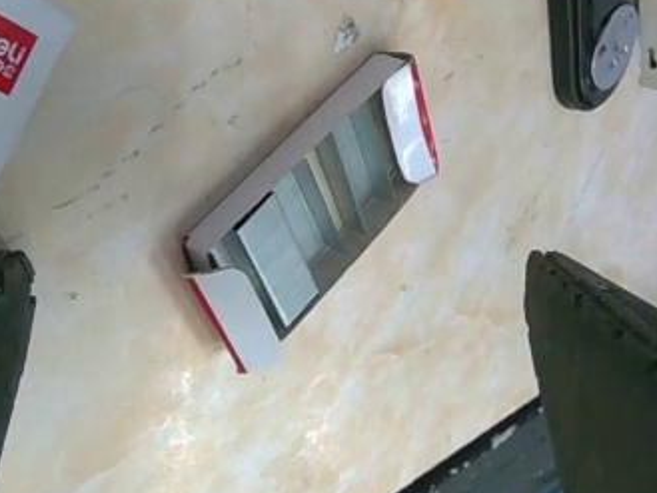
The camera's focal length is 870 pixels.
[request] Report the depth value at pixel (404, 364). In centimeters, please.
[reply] About 27.7 centimeters.
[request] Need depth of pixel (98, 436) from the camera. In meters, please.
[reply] About 0.184 meters.
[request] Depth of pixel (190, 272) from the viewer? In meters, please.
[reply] About 0.182 meters.
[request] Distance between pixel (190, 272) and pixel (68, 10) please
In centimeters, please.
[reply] About 6.4 centimeters.
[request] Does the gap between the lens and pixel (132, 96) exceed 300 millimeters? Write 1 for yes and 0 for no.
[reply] 0
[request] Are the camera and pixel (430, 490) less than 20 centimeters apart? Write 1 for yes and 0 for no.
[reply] 0
